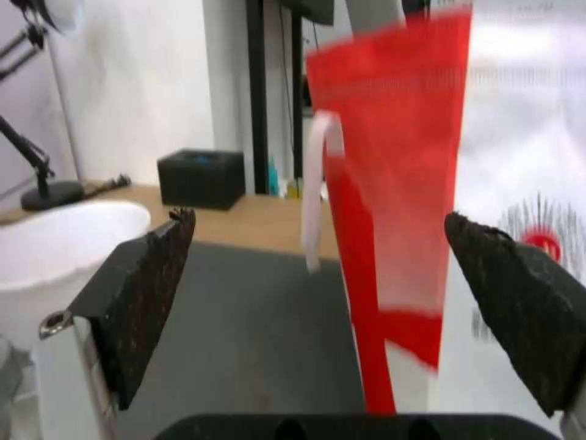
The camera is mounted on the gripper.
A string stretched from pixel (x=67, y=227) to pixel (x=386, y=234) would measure 0.570 m.
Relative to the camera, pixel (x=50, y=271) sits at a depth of 0.504 m.
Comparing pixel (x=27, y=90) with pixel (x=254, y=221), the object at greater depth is pixel (x=27, y=90).
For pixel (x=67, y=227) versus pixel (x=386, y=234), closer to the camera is pixel (x=386, y=234).
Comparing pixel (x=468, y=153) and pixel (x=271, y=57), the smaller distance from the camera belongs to pixel (x=468, y=153).
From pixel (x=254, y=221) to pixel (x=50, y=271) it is 0.399 m.
